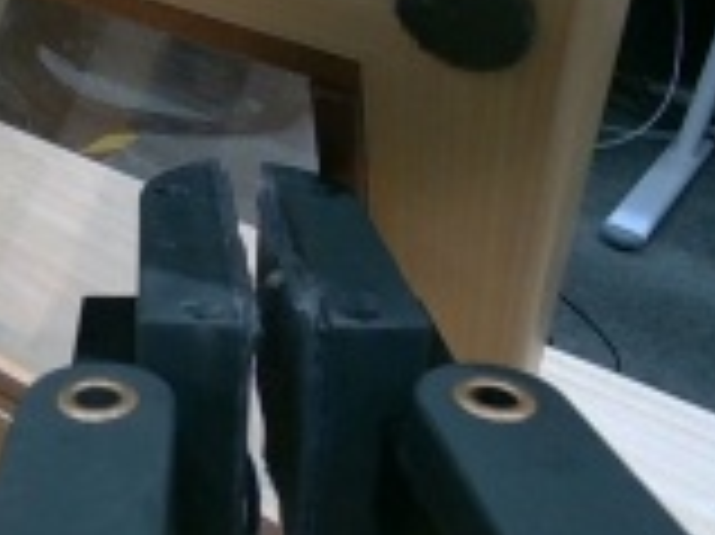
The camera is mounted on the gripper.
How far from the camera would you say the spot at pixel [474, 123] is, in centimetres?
9.0 centimetres

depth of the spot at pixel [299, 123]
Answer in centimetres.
10.5 centimetres

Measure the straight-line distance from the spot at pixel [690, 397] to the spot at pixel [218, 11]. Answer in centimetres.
148.9 centimetres

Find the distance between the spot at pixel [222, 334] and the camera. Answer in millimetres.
76 millimetres

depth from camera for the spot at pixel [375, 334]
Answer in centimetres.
7.7 centimetres

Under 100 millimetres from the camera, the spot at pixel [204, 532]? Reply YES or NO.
YES

